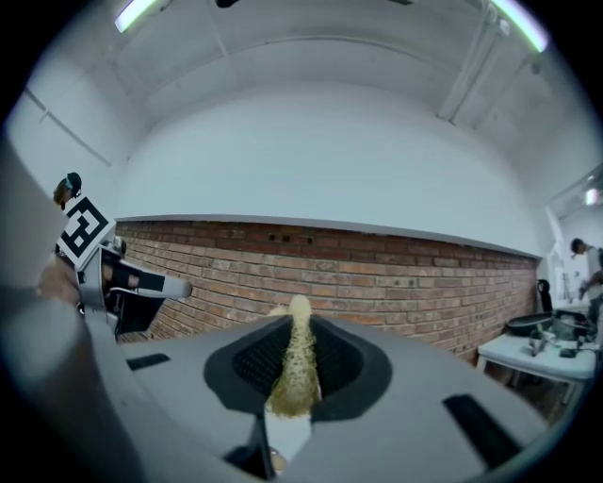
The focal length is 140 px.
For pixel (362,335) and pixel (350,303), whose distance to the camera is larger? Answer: pixel (350,303)
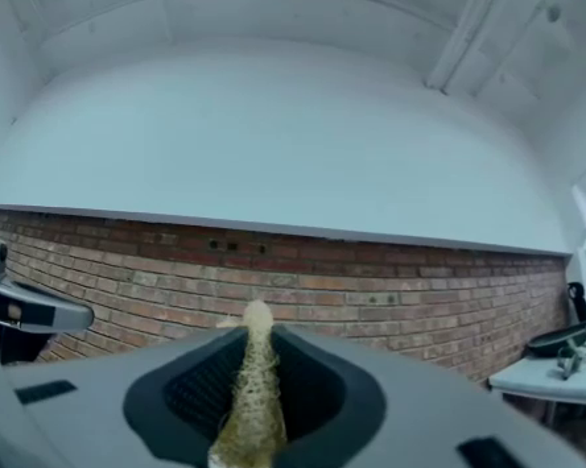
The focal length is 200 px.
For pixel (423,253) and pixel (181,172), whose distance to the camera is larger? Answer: pixel (423,253)
